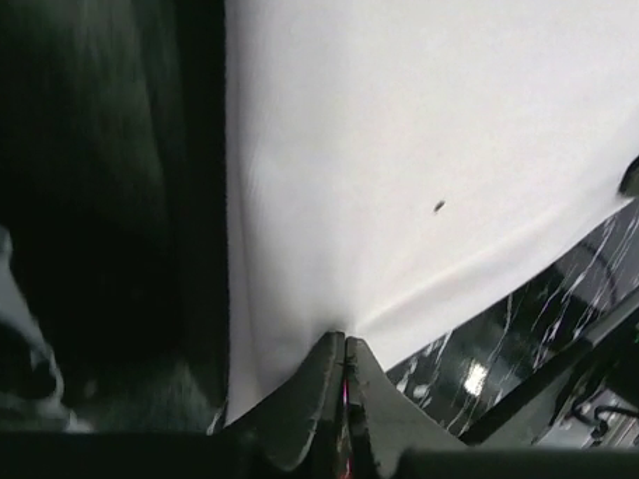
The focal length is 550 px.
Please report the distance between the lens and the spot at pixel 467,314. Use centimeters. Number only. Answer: 21.9
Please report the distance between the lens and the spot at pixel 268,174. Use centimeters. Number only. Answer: 11.0
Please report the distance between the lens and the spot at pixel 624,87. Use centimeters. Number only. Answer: 20.9
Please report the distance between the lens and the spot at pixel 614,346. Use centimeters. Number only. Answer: 48.2
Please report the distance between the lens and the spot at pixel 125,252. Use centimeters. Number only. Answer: 9.7
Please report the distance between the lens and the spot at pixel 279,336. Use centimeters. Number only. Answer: 13.6
